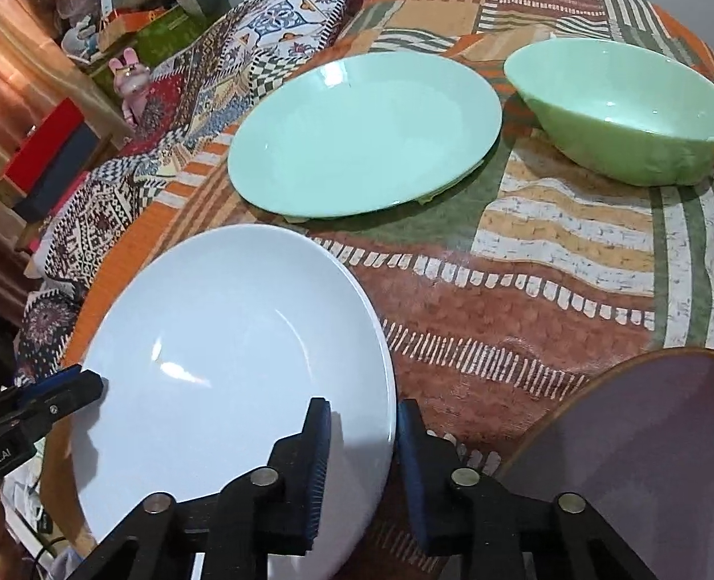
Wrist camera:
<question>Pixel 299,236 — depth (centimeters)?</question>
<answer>16.1</answer>
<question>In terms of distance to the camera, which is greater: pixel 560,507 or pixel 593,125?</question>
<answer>pixel 593,125</answer>
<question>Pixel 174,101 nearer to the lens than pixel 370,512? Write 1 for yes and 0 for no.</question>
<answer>0</answer>
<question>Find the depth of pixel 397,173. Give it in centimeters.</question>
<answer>18.9</answer>
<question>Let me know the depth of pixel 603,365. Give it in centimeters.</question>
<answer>10.0</answer>
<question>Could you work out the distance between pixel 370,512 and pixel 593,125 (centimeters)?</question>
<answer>17.7</answer>
